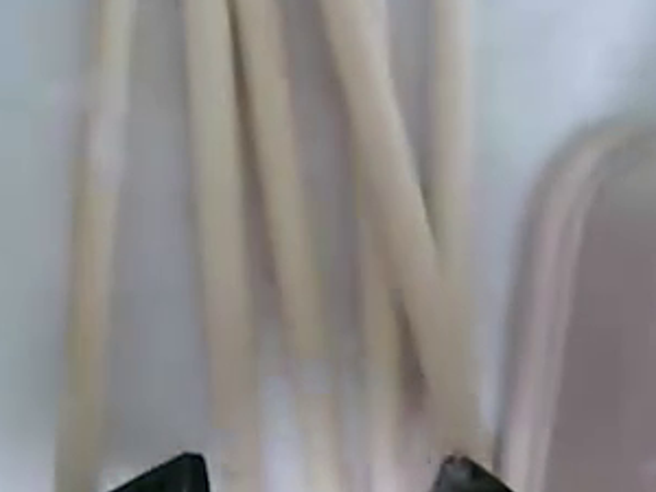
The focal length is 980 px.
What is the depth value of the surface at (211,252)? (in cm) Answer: about 13.8 cm
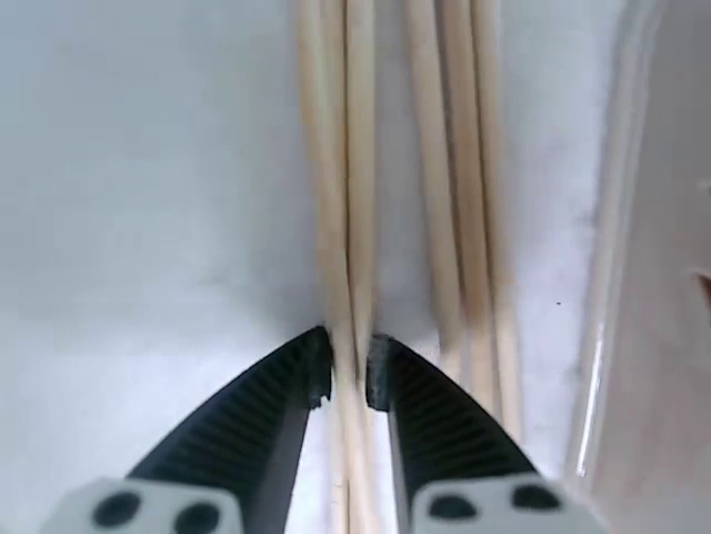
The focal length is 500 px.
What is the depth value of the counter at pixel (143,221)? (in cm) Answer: about 13.3 cm
